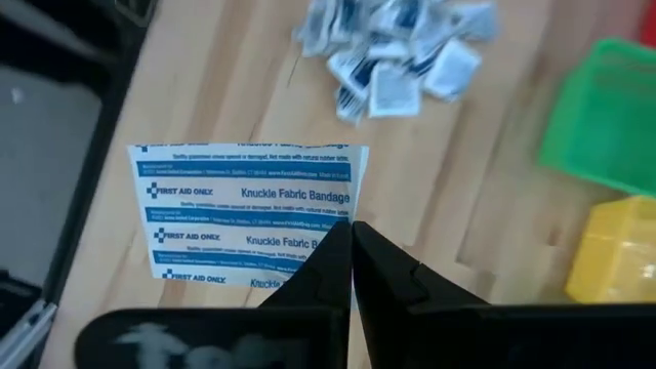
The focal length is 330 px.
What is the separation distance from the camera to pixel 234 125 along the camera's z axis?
1.089ft

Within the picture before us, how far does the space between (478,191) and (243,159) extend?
263 mm

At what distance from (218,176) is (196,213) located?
0.073 ft

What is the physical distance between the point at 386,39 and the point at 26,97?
0.365 m

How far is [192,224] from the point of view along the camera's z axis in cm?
15.0

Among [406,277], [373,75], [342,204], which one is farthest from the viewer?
[373,75]

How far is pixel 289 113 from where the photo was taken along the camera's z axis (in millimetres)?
329

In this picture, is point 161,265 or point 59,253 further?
point 59,253

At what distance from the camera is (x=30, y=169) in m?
0.342

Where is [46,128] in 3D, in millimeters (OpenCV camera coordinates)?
(-285, -57, 340)

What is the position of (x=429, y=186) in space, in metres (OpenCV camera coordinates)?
(0.102, 0.001, 0.326)

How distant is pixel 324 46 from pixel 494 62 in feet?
0.540

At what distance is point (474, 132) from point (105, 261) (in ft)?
1.290

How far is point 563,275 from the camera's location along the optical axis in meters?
0.324

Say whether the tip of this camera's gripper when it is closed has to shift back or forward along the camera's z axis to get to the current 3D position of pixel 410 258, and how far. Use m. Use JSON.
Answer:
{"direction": "back", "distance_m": 0.028}

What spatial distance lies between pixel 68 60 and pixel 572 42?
0.498 m

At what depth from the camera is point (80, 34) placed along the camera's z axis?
335mm

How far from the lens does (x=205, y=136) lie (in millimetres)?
333

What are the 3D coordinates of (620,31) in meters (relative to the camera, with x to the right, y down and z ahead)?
(0.282, -0.146, 0.318)

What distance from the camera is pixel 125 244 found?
13.43 inches

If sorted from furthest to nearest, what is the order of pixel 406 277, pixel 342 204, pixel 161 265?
pixel 161 265
pixel 342 204
pixel 406 277

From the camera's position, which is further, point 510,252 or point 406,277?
point 510,252

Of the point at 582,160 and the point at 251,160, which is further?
the point at 582,160

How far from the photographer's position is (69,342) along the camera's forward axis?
1.138 feet

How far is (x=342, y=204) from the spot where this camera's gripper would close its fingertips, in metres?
0.018

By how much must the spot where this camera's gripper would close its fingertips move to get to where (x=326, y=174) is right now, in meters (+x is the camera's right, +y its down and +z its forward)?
(-0.010, -0.022, 0.013)

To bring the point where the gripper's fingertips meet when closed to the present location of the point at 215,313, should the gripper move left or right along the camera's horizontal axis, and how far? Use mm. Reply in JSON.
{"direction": "left", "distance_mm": 22}
